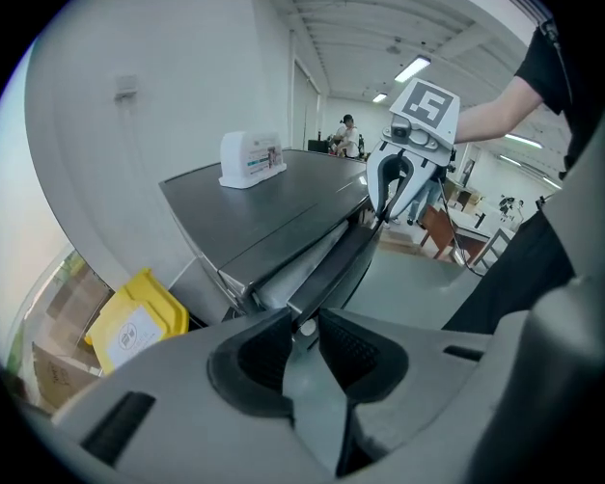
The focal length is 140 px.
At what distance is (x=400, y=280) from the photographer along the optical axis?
109.5 centimetres

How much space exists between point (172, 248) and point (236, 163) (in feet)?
2.12

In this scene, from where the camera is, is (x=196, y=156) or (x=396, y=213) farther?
(x=196, y=156)

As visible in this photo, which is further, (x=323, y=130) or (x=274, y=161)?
(x=323, y=130)

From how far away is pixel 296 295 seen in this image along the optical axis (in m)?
0.14

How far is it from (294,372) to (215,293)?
56.6 cm

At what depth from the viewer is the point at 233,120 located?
73.4 centimetres

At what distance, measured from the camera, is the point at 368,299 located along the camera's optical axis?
96.7 cm

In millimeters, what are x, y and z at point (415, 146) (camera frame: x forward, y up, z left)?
(147, 131, -155)

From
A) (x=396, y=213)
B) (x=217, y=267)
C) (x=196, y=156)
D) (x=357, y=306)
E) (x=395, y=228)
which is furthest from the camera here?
(x=395, y=228)

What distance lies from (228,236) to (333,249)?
11.5 cm

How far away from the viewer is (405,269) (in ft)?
3.88

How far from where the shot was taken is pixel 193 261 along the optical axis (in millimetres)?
537

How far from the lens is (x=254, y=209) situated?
18.8 centimetres

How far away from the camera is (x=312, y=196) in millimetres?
226

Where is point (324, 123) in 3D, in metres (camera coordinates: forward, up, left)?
(3.810, 3.746, -0.710)

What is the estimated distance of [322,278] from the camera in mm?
143

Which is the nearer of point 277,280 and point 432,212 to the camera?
point 277,280

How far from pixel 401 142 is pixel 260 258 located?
0.781ft

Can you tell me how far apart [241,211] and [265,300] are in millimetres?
119

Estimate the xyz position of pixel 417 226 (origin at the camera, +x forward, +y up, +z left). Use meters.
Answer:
(1.997, 0.251, -1.862)

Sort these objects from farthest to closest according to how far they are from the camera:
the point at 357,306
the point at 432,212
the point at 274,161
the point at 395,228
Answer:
the point at 395,228
the point at 432,212
the point at 357,306
the point at 274,161

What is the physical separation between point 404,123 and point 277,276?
0.24m
